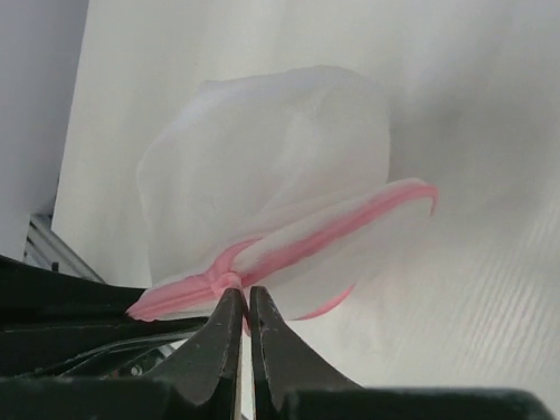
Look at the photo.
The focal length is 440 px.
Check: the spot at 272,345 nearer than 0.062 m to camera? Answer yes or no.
no
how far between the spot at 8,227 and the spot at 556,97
about 774 mm
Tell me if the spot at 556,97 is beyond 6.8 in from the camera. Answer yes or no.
yes
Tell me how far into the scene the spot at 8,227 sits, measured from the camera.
about 716 mm
